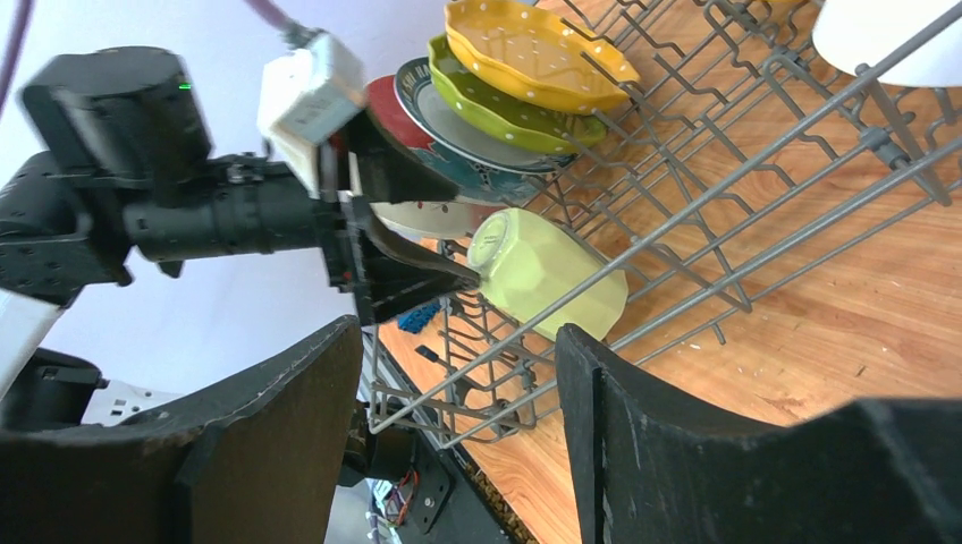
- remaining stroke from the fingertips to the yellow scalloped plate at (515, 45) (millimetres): 374
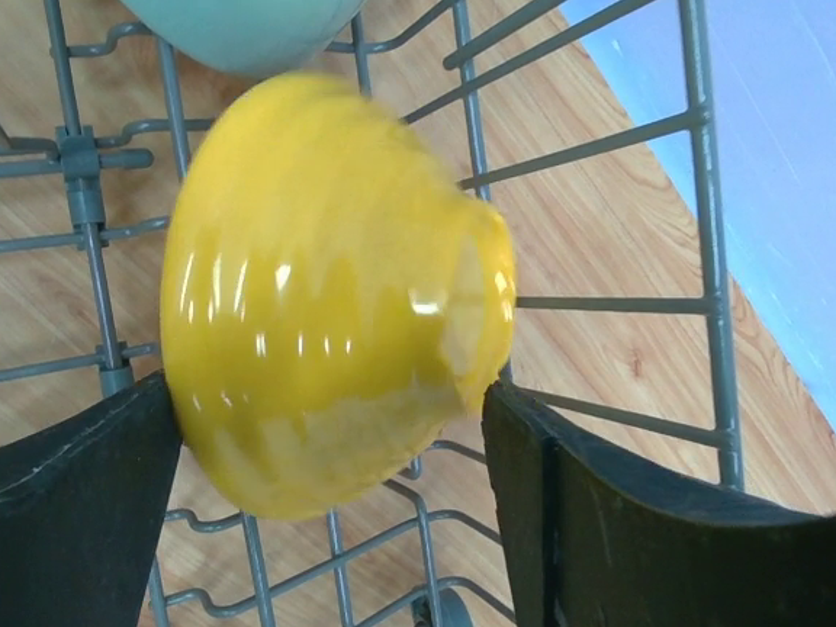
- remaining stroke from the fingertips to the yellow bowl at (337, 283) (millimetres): 6
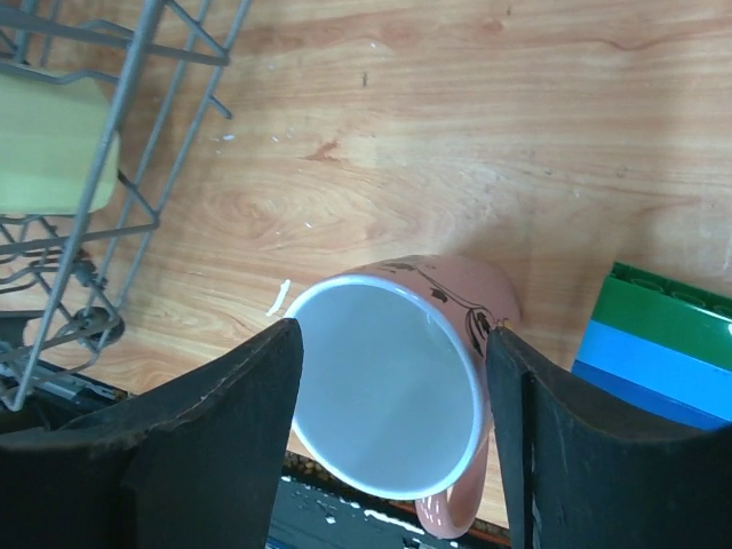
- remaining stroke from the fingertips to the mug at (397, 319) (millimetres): 35
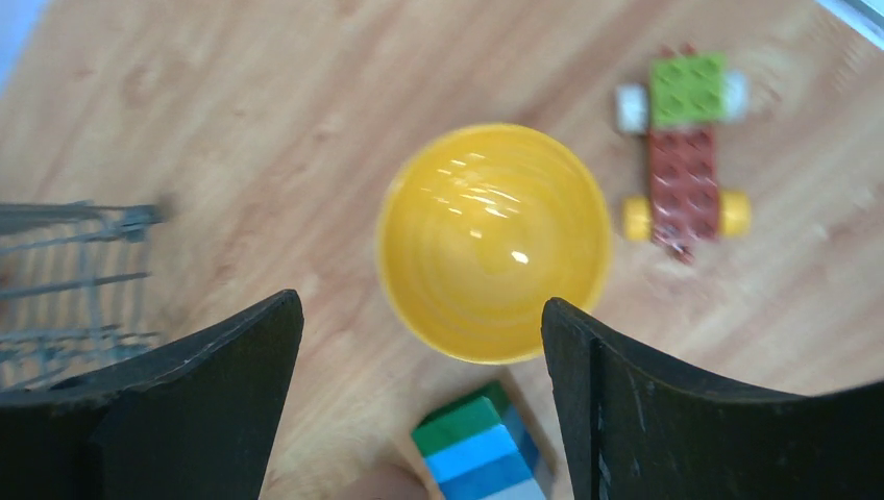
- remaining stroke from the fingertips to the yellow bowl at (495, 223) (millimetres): 87
